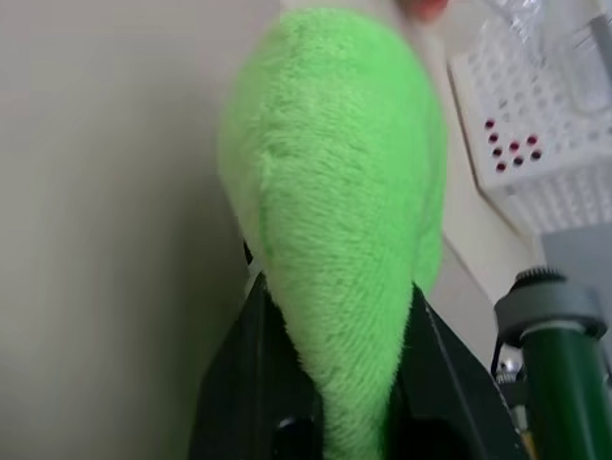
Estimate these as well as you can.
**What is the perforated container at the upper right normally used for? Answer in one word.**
Storage

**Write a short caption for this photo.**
Gripper holding fuzzy fabric near a basket

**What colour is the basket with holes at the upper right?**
White

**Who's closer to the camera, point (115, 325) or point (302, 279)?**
point (302, 279)

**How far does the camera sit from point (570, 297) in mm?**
195

